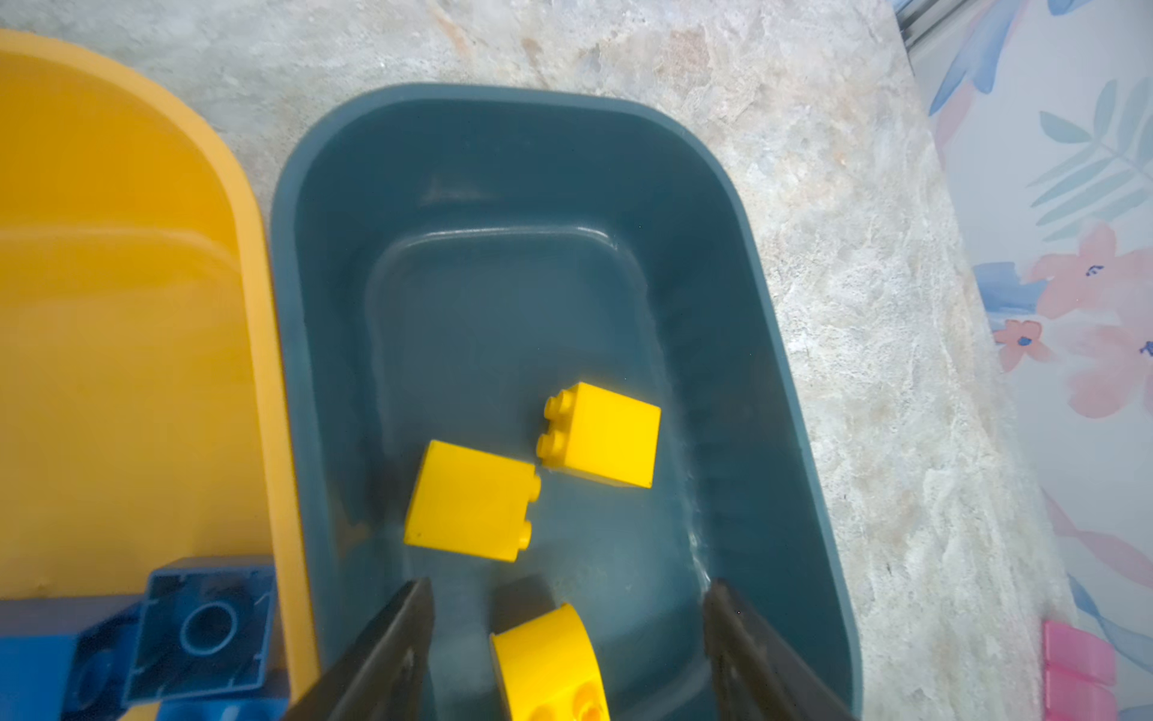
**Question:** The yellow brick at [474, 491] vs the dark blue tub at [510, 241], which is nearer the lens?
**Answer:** yellow brick

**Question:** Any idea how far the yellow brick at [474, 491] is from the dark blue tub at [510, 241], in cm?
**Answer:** 10.9

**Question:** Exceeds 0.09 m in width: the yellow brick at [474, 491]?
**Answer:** No.

